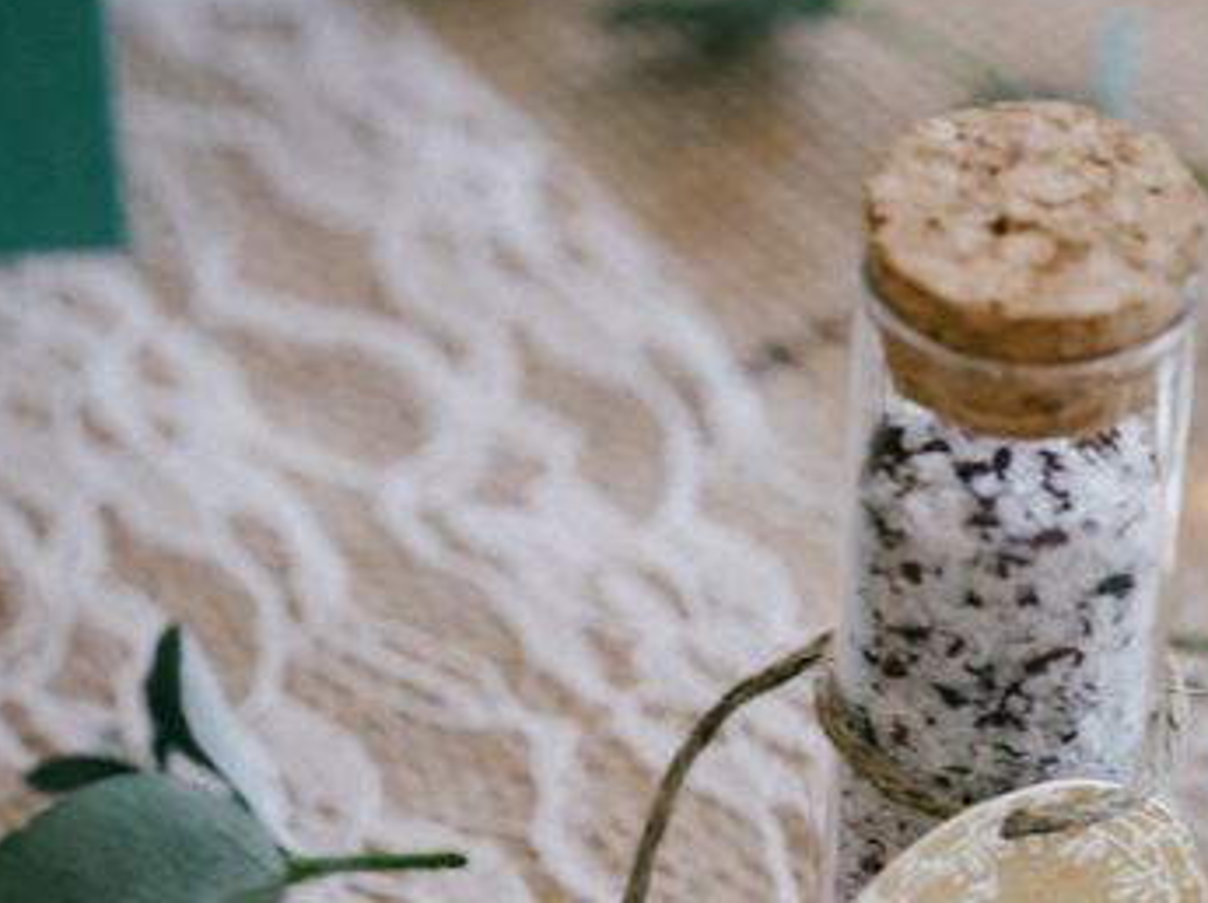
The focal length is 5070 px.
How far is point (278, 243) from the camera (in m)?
0.482
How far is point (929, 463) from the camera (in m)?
0.380
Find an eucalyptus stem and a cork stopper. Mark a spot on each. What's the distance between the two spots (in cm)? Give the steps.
Eucalyptus stem: at (989, 71), depth ~ 49.5 cm
Cork stopper: at (1031, 260), depth ~ 37.0 cm
Offset in the image plane ~ 1.4 cm
Depth offset = 49.5 - 37.0 = 12.5 cm
Total distance = sqrt(offset in the image plane**2 + depth offset**2) = sqrt(1.4**2 + 12.5**2) = 12.6 cm
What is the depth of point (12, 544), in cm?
44.8
